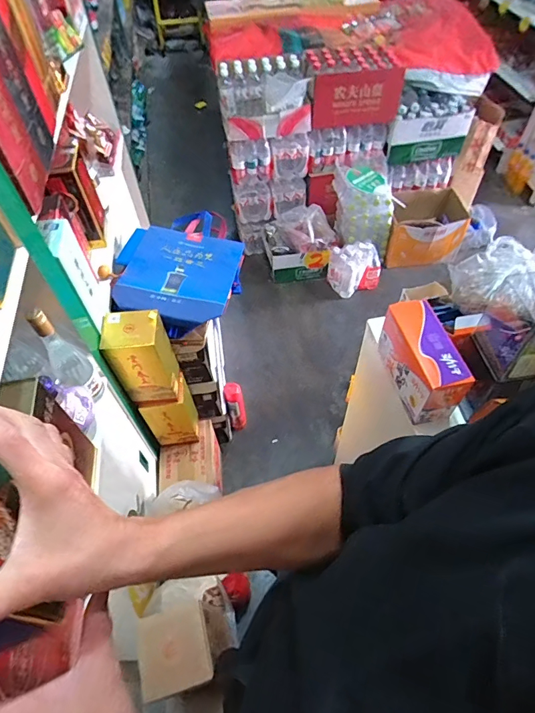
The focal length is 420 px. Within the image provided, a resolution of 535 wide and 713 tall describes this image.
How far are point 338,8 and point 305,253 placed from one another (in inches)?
48.74

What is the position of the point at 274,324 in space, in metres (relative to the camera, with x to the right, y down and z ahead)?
(0.035, -0.164, 2.129)

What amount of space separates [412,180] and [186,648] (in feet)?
7.296

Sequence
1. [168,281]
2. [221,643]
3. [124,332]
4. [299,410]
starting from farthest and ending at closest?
1. [299,410]
2. [168,281]
3. [124,332]
4. [221,643]

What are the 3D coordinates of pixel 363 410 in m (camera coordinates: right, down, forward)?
(0.248, 0.139, 1.090)

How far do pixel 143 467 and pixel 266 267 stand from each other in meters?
1.355

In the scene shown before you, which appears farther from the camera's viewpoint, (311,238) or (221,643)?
(311,238)

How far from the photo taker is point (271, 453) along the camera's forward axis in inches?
68.55

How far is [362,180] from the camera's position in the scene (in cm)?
200.9

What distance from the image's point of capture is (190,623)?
0.769 meters

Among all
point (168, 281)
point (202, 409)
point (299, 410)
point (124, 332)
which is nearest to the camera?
point (124, 332)

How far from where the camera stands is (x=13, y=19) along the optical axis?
800 mm

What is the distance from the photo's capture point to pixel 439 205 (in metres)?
2.303

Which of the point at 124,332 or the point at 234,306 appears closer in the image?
the point at 124,332

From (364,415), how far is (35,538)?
90.5cm

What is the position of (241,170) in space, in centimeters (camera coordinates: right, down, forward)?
(-12.7, -89.4, 202.5)

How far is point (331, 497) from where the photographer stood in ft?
1.407

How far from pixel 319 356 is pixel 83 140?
4.277 ft

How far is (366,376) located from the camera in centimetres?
105.5

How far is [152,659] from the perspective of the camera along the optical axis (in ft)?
2.485

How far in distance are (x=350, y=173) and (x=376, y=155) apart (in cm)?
15.7

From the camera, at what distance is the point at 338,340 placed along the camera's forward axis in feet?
6.845

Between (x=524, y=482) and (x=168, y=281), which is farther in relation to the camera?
(x=168, y=281)
